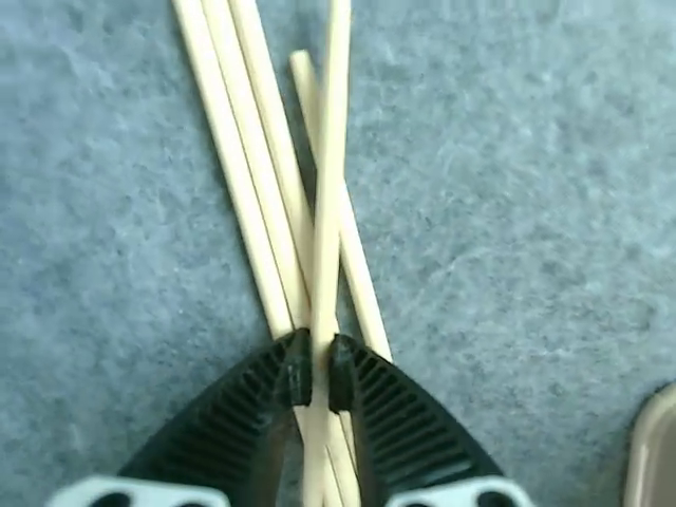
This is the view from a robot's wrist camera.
Quick one: depth of the loose chopsticks at (238, 158)? I need it in meters. Digits only. Answer: 0.109
Out of the spot at (280, 423) and the spot at (424, 367), which is closer in? Answer: spot at (280, 423)
Between the spot at (367, 449) and the spot at (99, 168), which is nearer the lens? Answer: spot at (367, 449)
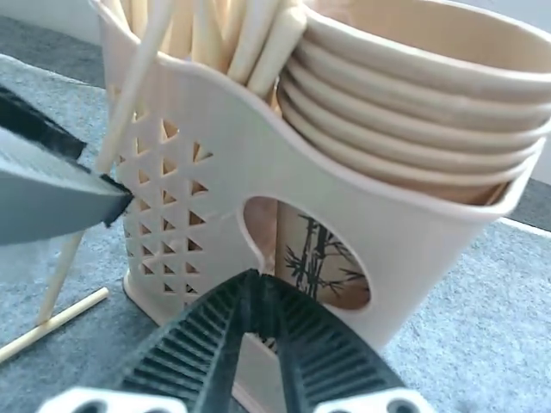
Quick one: depth of the basket at (225, 146)? I need it in meters. Digits only. Answer: 0.115
Out of the stacked cups at (413, 95) and the spot at (332, 292), which is closer in? Answer: stacked cups at (413, 95)
Between the spot at (94, 52) and the spot at (399, 169), which is nearer the lens? Answer: spot at (399, 169)
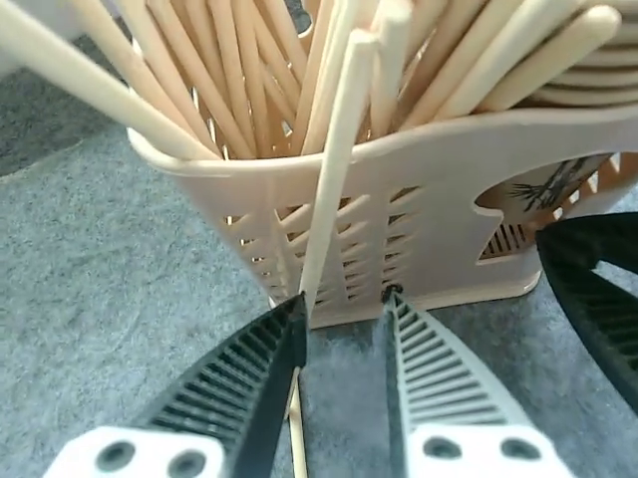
Quick one: depth of the spot at (200, 34)? I need it in meters. Digits only. Answer: 0.120
Out of the spot at (91, 257) and the basket wall at (419, 199), which is closer in? Answer: basket wall at (419, 199)
Between the spot at (12, 77) and the spot at (542, 171), which is nearer the lens? Answer: spot at (542, 171)
